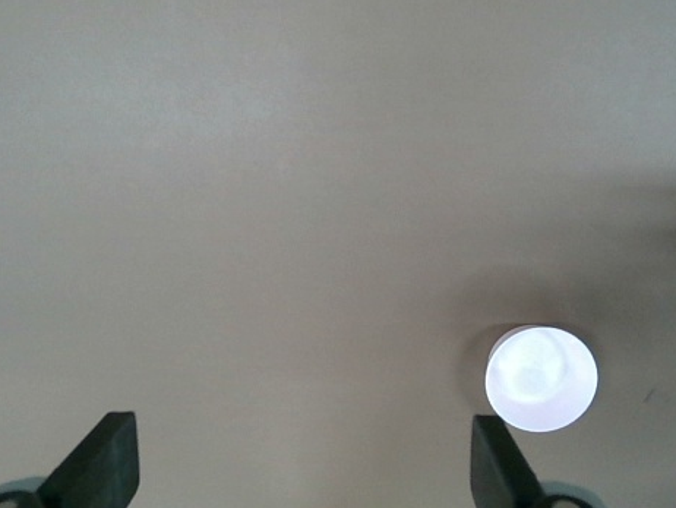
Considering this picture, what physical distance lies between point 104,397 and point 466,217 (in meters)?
0.476

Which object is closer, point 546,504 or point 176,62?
point 546,504

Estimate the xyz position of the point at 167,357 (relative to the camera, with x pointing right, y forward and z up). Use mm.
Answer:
(-201, 671, -122)

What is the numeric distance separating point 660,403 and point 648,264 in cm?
16.4

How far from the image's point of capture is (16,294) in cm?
66.7

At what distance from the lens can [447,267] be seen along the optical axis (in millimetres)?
634

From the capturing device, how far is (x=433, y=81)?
59.8cm

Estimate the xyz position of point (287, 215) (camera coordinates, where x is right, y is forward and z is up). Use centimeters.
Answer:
(-5.6, 63.3, 4.3)

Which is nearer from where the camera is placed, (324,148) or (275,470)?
(324,148)

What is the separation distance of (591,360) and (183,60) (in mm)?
550

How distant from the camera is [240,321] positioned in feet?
2.160

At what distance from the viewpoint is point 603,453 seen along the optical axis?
663mm

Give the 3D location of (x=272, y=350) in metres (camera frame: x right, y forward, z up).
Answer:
(-0.075, 0.663, -0.112)

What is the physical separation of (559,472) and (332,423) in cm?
27.2

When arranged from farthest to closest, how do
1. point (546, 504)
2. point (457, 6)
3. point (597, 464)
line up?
point (597, 464), point (457, 6), point (546, 504)

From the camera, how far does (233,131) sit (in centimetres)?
62.0

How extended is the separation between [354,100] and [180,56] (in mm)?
195

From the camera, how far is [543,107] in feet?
1.959

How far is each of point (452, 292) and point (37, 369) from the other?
1.645ft

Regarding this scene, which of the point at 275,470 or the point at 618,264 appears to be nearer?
the point at 618,264

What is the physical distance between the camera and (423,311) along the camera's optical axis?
25.37 inches

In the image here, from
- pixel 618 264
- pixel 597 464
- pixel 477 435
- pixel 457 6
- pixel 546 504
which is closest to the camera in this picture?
pixel 546 504

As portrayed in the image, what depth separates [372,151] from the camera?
0.615 m
